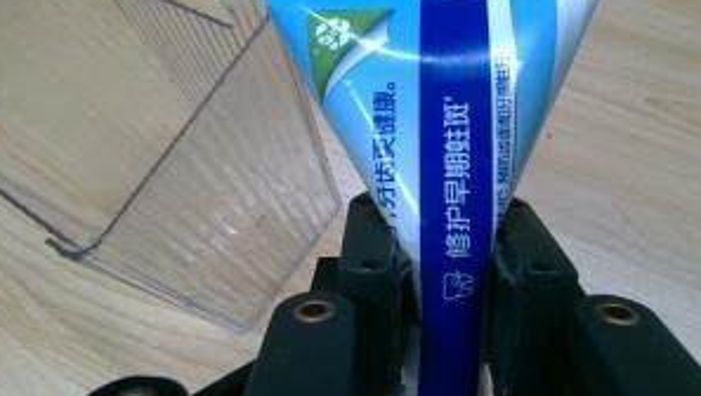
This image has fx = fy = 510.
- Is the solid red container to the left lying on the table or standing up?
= The container on the left isn't solid red; it's clear, see-through plastic.
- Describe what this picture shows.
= A black gripper holds a blue and white tube with Chinese writing on it, above a light wood-grain surface with a clear plastic container on the left.
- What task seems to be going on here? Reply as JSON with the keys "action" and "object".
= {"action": "gripping", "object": "toothpaste tube"}
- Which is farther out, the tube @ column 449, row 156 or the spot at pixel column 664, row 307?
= spot at pixel column 664, row 307
